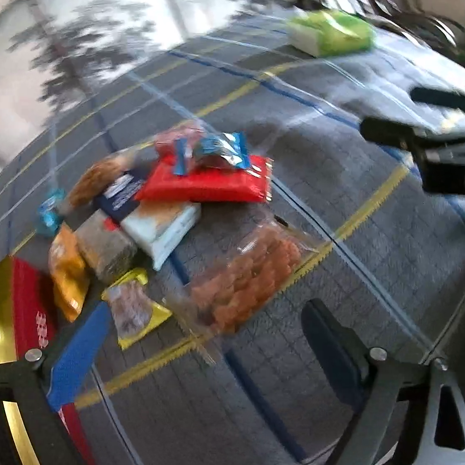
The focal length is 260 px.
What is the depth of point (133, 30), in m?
0.759
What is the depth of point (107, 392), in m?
0.152
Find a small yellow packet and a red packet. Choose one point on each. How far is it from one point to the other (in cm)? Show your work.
Small yellow packet: at (159, 312), depth: about 16.1 cm
Red packet: at (210, 184), depth: about 19.3 cm
Gap across the image: about 9.6 cm
Depth gap = 19.3 - 16.1 = 3.2 cm
Distance = sqrt(gap across the image^2 + depth gap^2) = sqrt(9.6^2 + 3.2^2) = 10.1 cm
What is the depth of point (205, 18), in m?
0.870
